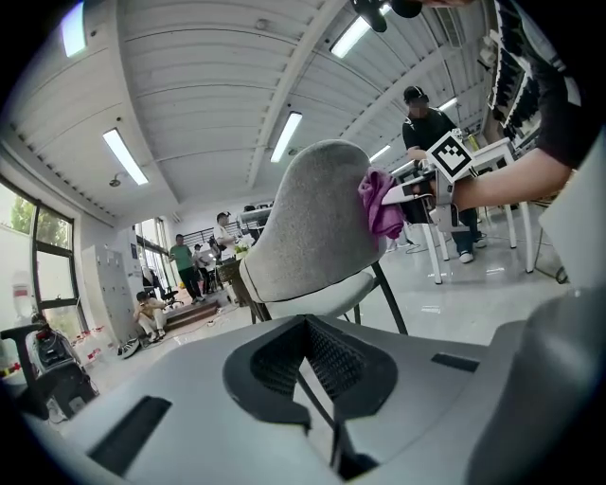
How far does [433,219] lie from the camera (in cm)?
20.3

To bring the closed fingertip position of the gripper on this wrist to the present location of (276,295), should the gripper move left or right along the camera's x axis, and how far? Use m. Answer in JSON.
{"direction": "left", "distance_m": 0.061}

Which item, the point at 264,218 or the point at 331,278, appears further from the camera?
the point at 264,218

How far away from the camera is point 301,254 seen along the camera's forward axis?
0.264 meters

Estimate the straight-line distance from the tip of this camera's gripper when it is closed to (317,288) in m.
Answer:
0.167

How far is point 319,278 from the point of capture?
26.8 cm

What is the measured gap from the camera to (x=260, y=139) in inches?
91.99

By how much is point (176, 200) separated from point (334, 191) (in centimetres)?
404.9

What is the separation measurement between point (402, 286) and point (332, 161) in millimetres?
1420

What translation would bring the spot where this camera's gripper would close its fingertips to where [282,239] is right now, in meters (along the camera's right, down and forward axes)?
(-0.045, -0.062, 0.155)

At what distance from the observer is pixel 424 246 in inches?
75.48

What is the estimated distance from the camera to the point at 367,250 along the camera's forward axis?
0.943 ft

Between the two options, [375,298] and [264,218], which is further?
[264,218]

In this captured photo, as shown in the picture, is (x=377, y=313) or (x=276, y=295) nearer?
(x=276, y=295)

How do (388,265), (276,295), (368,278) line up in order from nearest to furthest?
(276,295)
(368,278)
(388,265)

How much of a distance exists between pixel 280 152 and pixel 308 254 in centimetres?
293.4

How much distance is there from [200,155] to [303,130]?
6.979 ft

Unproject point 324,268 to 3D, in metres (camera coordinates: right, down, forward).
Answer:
(0.041, 0.047, 0.266)

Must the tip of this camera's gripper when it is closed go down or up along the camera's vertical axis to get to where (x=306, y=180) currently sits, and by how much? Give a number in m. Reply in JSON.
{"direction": "up", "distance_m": 0.169}

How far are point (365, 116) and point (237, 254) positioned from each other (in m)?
3.665

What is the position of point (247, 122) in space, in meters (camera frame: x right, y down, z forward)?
(-0.934, -2.064, 1.920)

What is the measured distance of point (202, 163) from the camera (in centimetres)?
235.1

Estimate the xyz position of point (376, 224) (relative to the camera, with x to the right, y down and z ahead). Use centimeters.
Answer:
(14.5, -3.7, 26.2)

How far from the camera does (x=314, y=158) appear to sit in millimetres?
244

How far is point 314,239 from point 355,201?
0.113 metres

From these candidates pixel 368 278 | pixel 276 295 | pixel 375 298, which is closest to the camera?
pixel 276 295

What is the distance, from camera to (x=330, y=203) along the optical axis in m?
0.256
